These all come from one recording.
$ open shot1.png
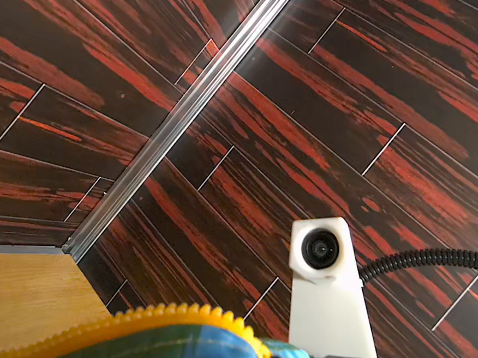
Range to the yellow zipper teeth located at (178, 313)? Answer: It's roughly 10 cm from the lens.
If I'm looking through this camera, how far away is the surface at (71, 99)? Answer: Somewhere near 57 cm.
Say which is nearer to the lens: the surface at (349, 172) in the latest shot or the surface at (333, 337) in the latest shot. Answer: The closer one is the surface at (333, 337) in the latest shot.
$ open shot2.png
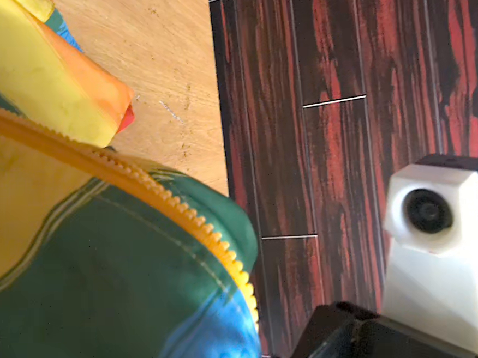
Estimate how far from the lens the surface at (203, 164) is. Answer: Roughly 59 cm from the viewpoint.
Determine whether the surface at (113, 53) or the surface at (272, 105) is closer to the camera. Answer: I'd say the surface at (113, 53).
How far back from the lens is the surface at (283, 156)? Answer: About 69 cm.
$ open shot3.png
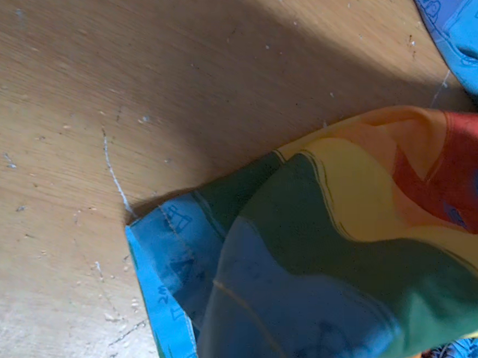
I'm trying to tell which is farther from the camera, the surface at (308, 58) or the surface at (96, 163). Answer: The farther one is the surface at (308, 58).
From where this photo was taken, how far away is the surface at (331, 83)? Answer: 25 cm, roughly.
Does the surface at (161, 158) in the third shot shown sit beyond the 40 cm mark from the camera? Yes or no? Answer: No
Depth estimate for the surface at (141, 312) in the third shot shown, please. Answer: The depth is 22 cm.
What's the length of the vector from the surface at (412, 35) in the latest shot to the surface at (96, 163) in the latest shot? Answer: About 24 cm, straight-line.
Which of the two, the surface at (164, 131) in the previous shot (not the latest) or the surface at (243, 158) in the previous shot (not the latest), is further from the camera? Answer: The surface at (243, 158) in the previous shot (not the latest), it's more distant.
